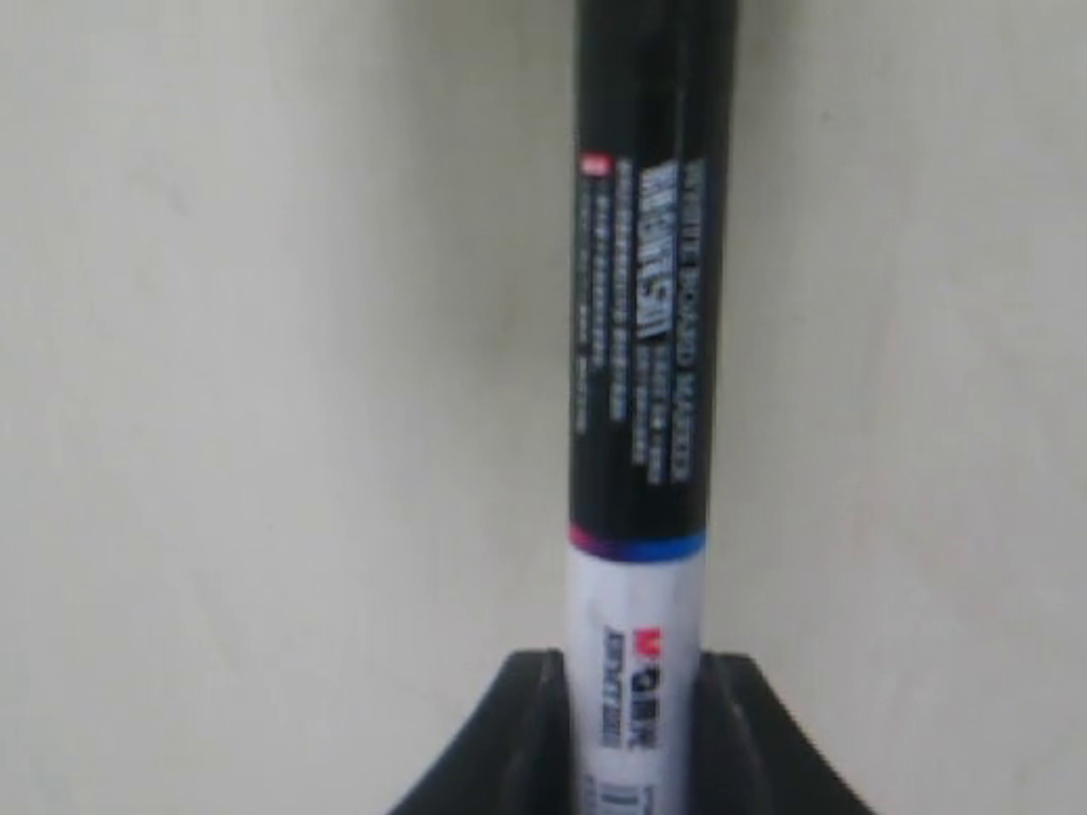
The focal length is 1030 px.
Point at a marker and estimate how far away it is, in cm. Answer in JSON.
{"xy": [654, 57], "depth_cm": 8.4}
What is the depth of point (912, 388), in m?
0.134
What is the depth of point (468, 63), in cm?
13.7
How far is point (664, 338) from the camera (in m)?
0.091
